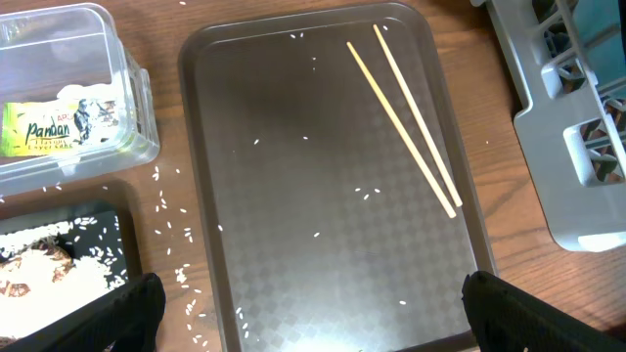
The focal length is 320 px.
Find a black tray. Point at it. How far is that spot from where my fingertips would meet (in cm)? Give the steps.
Where the fingertips would meet: pixel (312, 288), depth ~ 9.5 cm
Black tray: pixel (318, 287), depth ~ 34.2 cm
Forward = object depth - fingertip depth = 34.2 - 9.5 = 24.7 cm
Right of the fingertips ~ 0.4 cm
Down from the fingertips ~ 8.7 cm
Straight-line distance = sqrt(forward**2 + right**2 + down**2) = sqrt(24.7**2 + 0.4**2 + 8.7**2) = 26.2 cm
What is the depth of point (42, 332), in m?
0.060
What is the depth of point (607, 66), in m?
0.290
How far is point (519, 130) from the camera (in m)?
0.388
